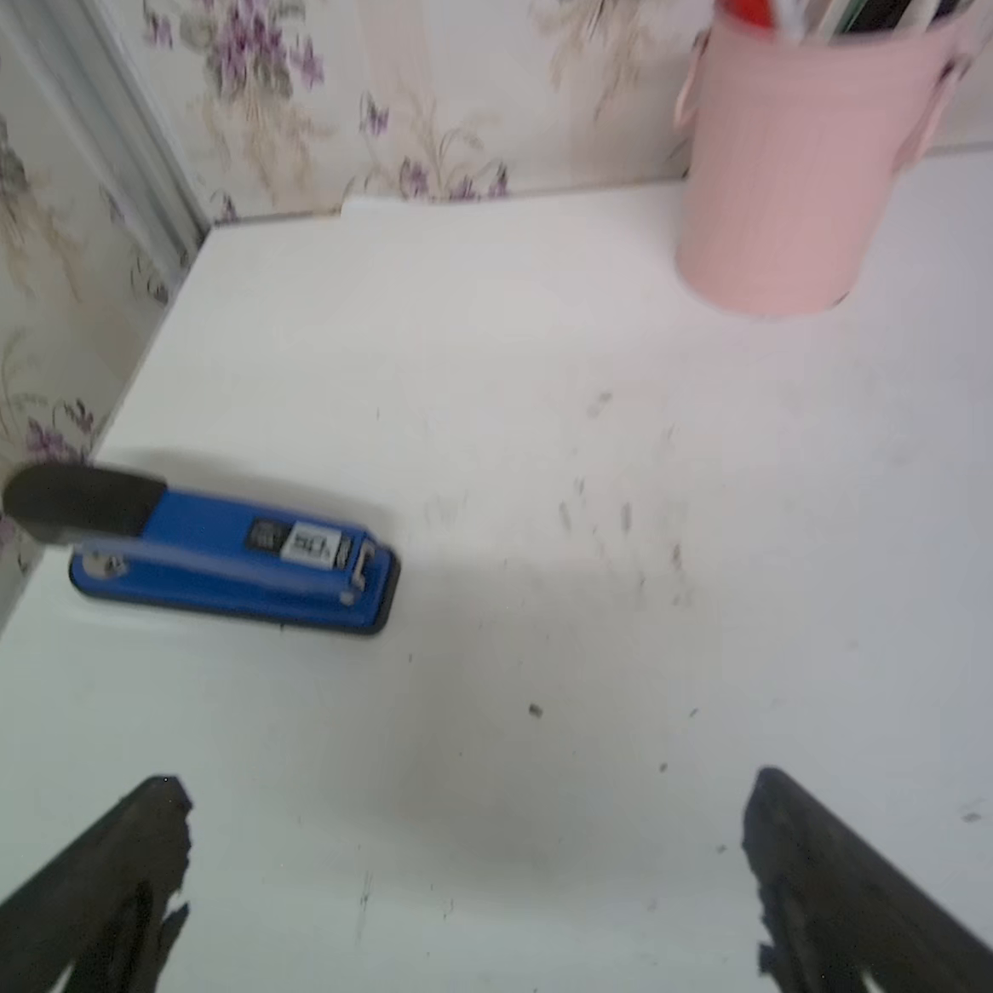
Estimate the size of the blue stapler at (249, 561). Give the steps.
Actual size ≈ 15.4 cm
Edges: (5, 513), (394, 591)
Size in the image = √((394 - 5)² + (591 - 513)²) = 397 px
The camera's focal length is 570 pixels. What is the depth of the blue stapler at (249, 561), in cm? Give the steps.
Distance = focal length × actual size / size in the image = 570 × 15.4 / 397 = 22.1 cm
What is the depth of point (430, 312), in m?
0.345
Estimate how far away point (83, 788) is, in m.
0.218
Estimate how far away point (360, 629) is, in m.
0.229
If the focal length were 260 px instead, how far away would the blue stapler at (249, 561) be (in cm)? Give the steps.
Distance = focal length × actual size / size in the image = 260 × 15.4 / 397 = 10.1 cm
